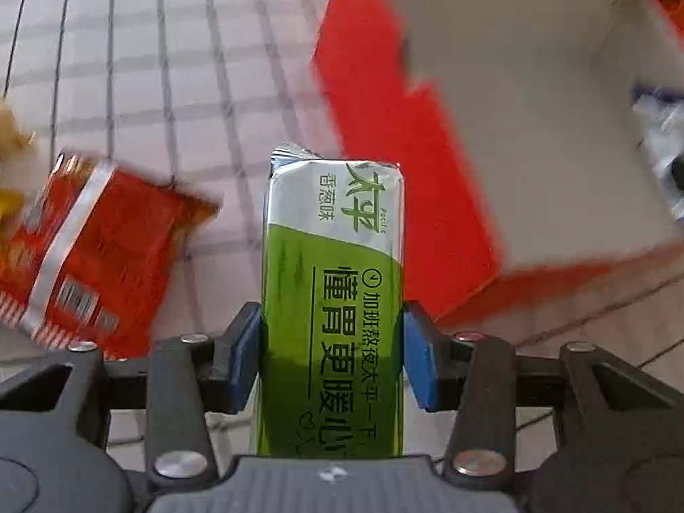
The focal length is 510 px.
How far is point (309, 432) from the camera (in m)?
0.117
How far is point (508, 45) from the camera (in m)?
0.401
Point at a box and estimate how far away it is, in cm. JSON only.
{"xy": [485, 72], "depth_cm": 39.6}
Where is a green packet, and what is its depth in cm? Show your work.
Pixel: (334, 216)
Endpoints: (262, 301), (401, 302)
Size in the image = sqrt((401 - 262)^2 + (302 - 301)^2) = 139 px
Physical size: about 3.4 cm
Depth = focal length * physical size / size in the image = 510 * 3.4 / 139 = 12.5 cm
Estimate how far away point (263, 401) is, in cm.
11.9
